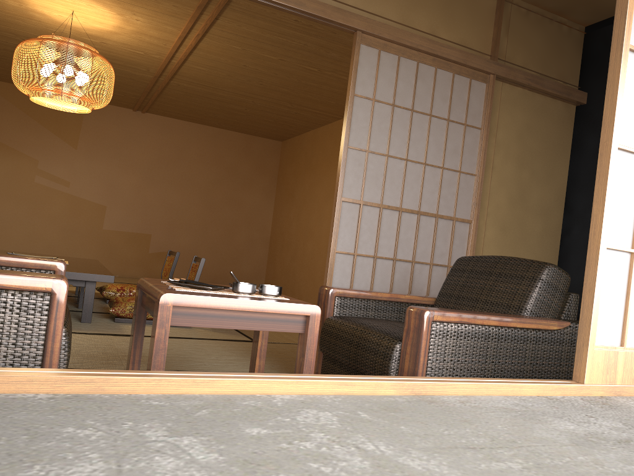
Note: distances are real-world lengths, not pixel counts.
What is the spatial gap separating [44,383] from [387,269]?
117 inches

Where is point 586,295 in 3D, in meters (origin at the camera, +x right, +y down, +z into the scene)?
(0.76, 0.13, 1.55)

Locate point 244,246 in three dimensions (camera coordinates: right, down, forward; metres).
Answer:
(-1.18, -0.03, 9.00)

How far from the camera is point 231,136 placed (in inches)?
348

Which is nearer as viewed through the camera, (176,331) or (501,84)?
(501,84)

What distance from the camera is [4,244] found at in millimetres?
7551

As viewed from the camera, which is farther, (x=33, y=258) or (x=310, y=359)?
(x=33, y=258)

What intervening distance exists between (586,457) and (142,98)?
7360 mm

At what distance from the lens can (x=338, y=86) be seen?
232 inches

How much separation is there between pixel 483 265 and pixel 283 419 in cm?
190

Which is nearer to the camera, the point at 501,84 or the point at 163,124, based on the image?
the point at 501,84

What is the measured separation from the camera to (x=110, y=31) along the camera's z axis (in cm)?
510

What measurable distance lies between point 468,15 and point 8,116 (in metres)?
6.59

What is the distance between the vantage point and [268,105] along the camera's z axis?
6984 mm

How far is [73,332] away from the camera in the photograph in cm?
347

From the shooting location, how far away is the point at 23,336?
1379 mm

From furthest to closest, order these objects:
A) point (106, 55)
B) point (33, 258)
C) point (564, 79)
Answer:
1. point (106, 55)
2. point (564, 79)
3. point (33, 258)

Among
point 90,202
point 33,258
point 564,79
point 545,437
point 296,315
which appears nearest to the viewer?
point 545,437

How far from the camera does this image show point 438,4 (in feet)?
11.0

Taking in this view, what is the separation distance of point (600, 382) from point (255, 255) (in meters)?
7.75

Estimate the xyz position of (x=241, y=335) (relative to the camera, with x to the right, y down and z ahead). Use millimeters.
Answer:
(-570, 656, 4160)

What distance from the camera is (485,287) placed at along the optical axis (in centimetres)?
254

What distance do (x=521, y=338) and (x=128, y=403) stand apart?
1.59m
